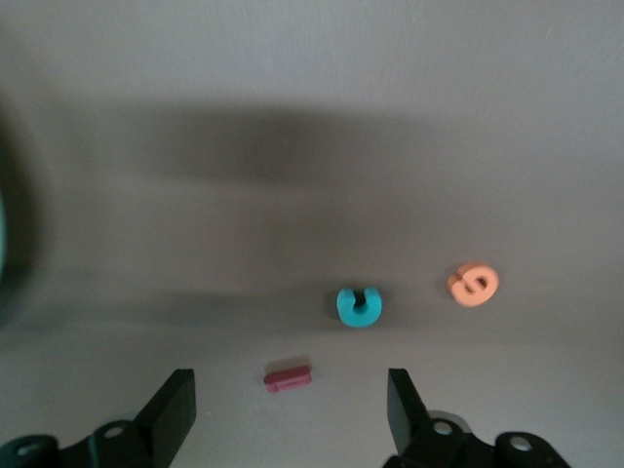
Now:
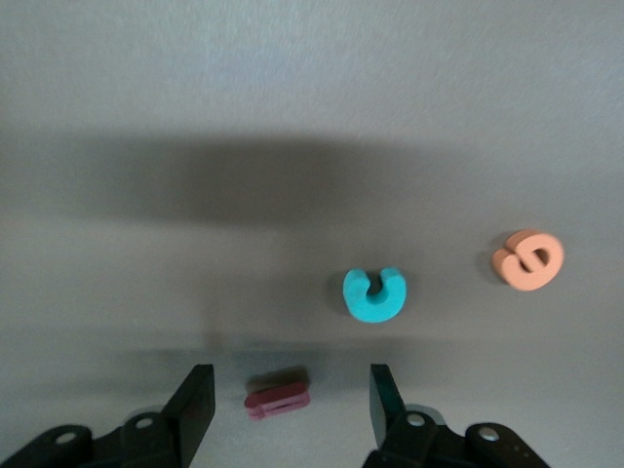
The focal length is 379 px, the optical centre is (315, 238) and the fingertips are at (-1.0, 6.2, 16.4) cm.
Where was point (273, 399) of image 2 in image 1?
[284, 378]
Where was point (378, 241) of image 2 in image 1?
[363, 268]
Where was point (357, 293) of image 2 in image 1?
[346, 307]
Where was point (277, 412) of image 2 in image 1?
[287, 388]
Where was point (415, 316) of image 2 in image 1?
[389, 323]
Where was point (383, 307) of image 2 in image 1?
[365, 317]
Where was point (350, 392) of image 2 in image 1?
[341, 375]
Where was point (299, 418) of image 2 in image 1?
[303, 393]
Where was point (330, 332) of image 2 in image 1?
[325, 332]
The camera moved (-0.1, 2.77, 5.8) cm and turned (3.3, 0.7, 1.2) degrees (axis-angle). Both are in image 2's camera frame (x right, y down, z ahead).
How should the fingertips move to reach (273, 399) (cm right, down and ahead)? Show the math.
Same point in image 1: (284, 378)
Lens distortion: small
Corrected for the turn = (284, 378) rotated by (-3.3, -0.7, -1.2) degrees = (282, 404)
Disparity in x = 282 - 273 = 9 px, too small to triangulate
Estimated depth ≈ 16.3 cm
Right of the camera = (x - centre x) × depth / focal length = (273 - 315) × 16.3 / 379 = -1.8 cm
Down from the camera = (y - centre y) × depth / focal length = (399 - 238) × 16.3 / 379 = 6.9 cm
Offset = (right, down, depth) - fingertips = (-1.8, 6.9, 16.3) - (-1.0, 6.2, 16.4) = (-0.8, 0.7, -0.1) cm
Is that point where the fingertips would close? yes
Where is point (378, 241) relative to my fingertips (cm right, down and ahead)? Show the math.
Same point in image 1: (363, 268)
Lens distortion: small
Corrected for the turn = (363, 268) rotated by (-3.3, -0.7, -1.2) degrees = (359, 289)
Disparity in y = 289 - 241 = 48 px
Pixels from centre = 289 - 238 = 51 px
Depth = (focal length × move down - pixels from centre × move ahead) / disparity = (379 × 2.77 - 51 × 5.8) / 48 = (1049.83 - 295.8) / 48 = 754.03 / 48 = 15.7 cm
Right of the camera = (x - centre x) × depth / focal length = (378 - 315) × 15.7 / 379 = 2.6 cm
Down from the camera = (y - centre y) × depth / focal length = (241 - 238) × 15.7 / 379 = 0.1 cm
Offset = (right, down, depth) - fingertips = (2.6, 0.1, 15.7) - (-1.0, 6.2, 16.4) = (3.6, -6.1, -0.7) cm
Is that point where the fingertips would close? no
